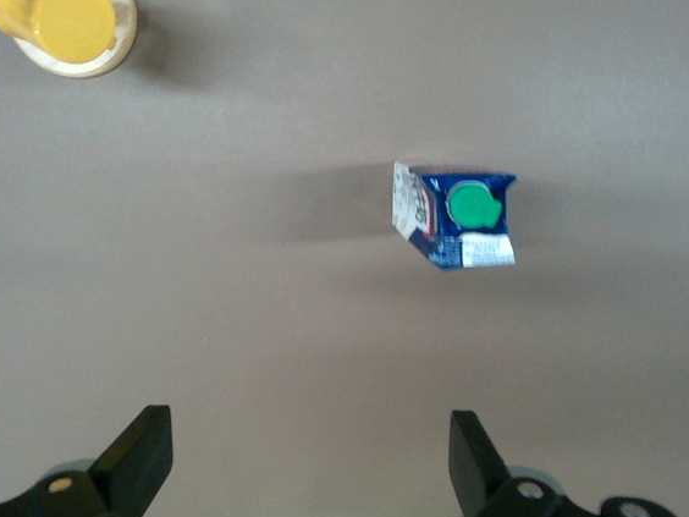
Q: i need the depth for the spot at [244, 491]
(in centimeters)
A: I'd estimate 63.5 centimeters.
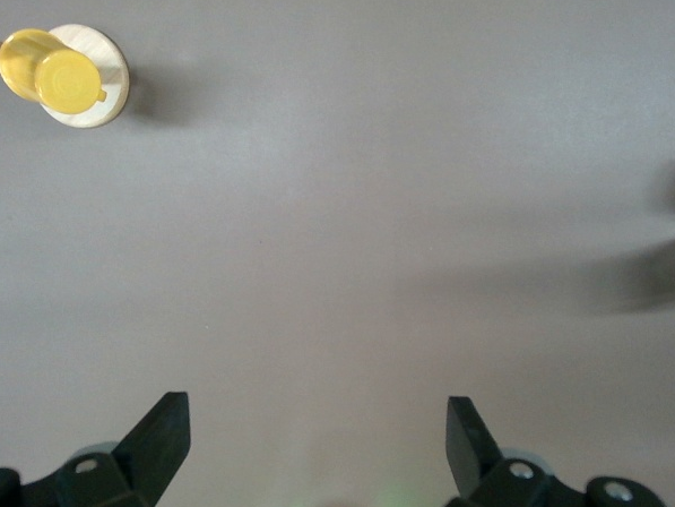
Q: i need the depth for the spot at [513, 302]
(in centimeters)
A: I'd estimate 62.2 centimeters.
